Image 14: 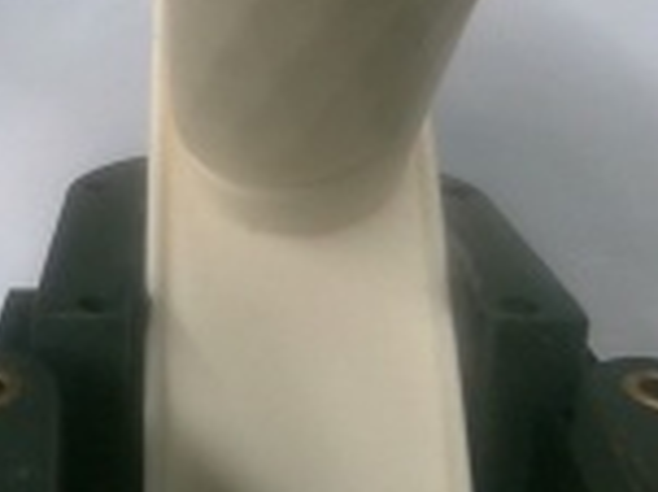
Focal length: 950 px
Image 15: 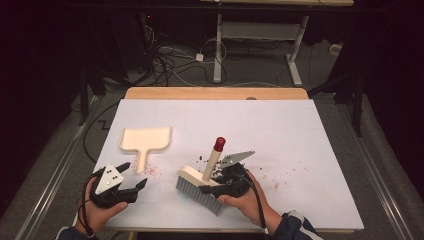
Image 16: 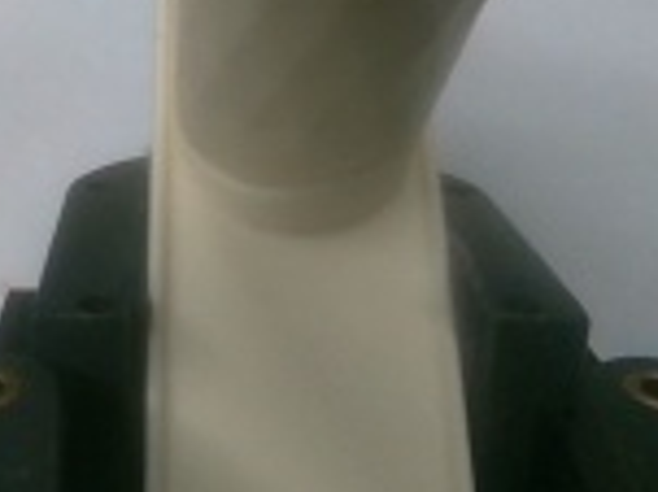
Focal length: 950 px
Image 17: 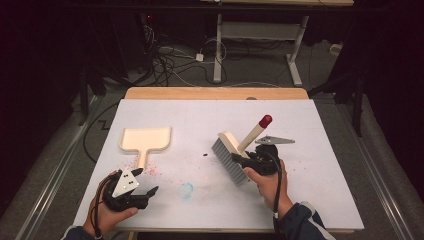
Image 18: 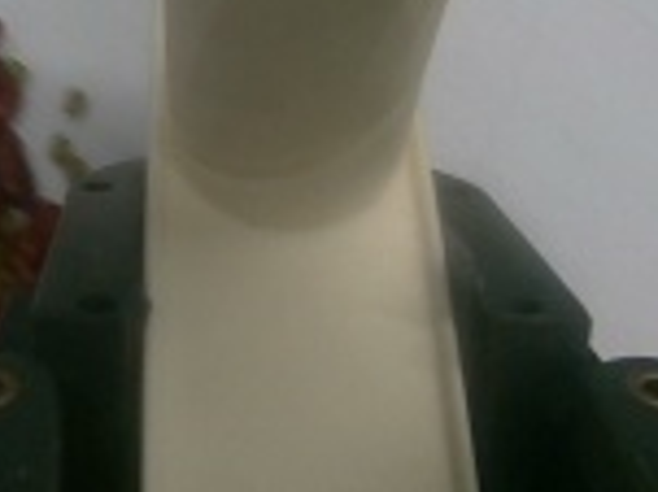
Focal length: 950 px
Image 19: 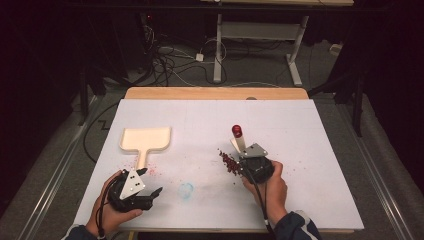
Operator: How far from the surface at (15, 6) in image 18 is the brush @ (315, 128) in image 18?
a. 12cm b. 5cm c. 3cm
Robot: a. 12cm
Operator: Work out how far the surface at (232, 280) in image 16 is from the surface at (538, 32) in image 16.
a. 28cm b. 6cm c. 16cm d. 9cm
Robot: c. 16cm
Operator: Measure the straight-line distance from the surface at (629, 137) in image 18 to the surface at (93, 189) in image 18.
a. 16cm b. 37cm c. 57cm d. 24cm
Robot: a. 16cm
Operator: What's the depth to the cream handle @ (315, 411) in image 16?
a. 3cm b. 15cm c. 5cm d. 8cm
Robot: d. 8cm
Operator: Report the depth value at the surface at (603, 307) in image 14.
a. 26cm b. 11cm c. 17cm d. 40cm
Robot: c. 17cm
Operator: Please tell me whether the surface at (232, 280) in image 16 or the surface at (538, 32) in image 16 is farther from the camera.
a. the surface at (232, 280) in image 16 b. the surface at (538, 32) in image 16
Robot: b. the surface at (538, 32) in image 16
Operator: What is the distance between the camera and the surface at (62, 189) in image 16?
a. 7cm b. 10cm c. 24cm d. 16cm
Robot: c. 24cm
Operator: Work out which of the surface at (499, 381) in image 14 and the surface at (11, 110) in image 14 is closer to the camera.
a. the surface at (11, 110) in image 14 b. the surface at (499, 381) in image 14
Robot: b. the surface at (499, 381) in image 14
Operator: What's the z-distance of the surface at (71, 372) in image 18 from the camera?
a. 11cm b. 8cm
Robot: b. 8cm
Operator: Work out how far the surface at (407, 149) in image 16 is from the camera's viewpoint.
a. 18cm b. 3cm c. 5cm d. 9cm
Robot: d. 9cm
